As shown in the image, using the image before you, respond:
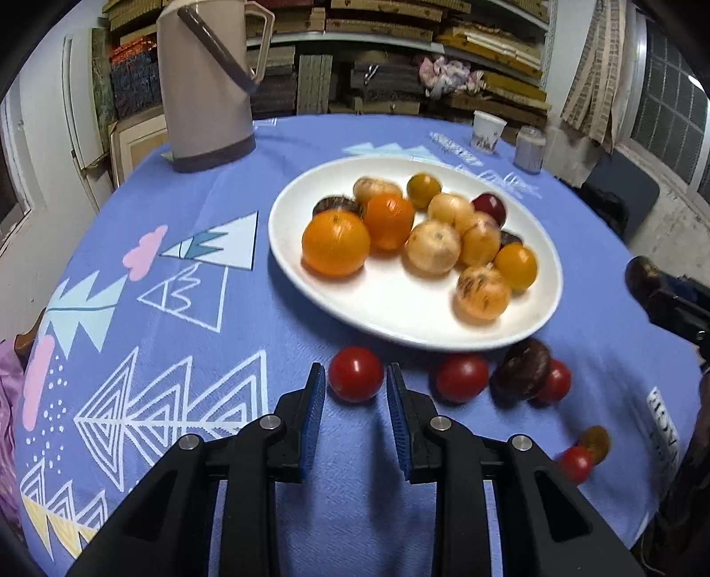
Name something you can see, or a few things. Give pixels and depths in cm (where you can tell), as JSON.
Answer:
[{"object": "white plate", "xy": [391, 302], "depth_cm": 19.1}, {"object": "red tomato", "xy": [355, 373], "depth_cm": 13.5}, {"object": "tall beige thermos", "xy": [204, 89]}]

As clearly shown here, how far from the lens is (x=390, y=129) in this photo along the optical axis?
0.499 meters

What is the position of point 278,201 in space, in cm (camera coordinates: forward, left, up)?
(21.5, 6.6, 8.6)

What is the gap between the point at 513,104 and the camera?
105.4 cm

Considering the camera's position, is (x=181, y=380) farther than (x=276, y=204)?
No

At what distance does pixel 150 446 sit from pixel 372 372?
14.6cm

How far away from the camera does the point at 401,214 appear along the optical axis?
7.72 inches

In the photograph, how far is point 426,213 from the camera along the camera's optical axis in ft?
0.873

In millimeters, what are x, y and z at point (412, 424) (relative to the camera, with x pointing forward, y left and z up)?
(80, -18, -39)

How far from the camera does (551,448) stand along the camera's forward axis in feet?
0.421

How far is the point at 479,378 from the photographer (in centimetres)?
13.8

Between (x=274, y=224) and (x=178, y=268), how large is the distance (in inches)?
4.14

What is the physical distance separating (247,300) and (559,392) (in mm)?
228

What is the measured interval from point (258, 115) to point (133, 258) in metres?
1.263

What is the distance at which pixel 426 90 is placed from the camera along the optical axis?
1045 millimetres

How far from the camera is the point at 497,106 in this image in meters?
1.061

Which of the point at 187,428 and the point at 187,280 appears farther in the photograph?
the point at 187,280

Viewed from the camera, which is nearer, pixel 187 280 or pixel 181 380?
pixel 181 380
